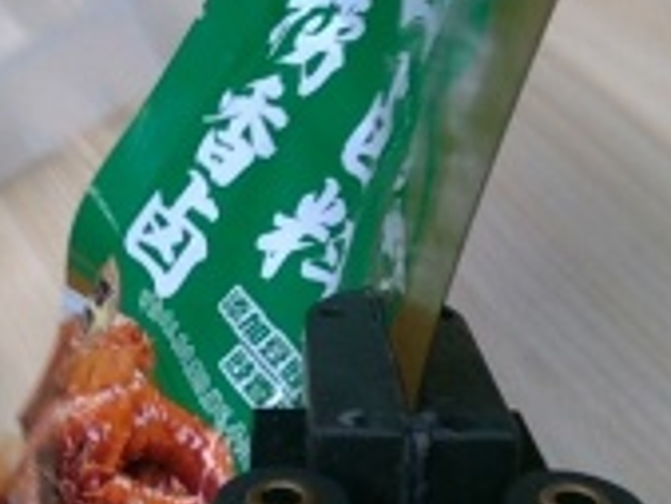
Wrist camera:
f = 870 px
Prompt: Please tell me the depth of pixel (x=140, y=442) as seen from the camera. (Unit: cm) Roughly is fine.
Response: 18 cm

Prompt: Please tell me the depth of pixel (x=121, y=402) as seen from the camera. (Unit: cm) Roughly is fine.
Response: 18 cm

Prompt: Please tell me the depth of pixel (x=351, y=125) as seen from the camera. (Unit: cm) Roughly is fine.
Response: 15 cm

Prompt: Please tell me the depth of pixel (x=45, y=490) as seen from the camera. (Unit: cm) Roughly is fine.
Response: 18 cm

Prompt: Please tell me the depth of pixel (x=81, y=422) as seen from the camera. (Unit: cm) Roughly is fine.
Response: 19 cm

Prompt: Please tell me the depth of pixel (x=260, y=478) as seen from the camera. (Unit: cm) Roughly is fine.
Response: 7 cm

